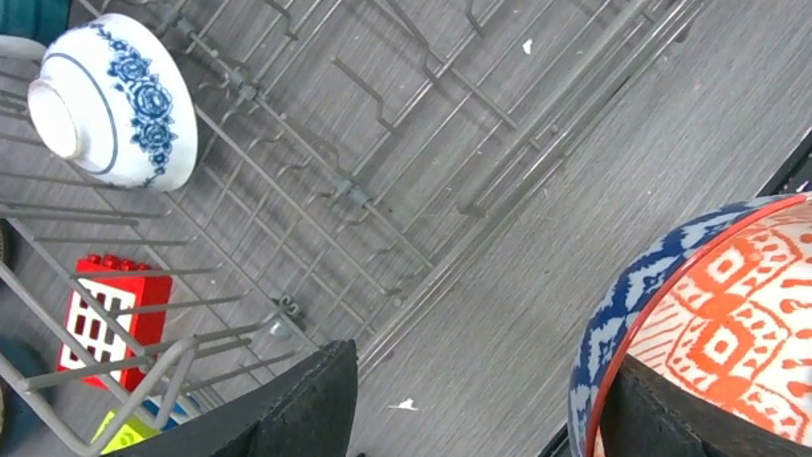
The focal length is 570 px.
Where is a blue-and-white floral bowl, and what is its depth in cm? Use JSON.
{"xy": [110, 106], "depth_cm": 34.5}
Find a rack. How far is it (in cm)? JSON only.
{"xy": [403, 86], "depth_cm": 42.9}
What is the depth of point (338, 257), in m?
0.446
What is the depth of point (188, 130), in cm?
37.3
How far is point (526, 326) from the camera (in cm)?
42.1
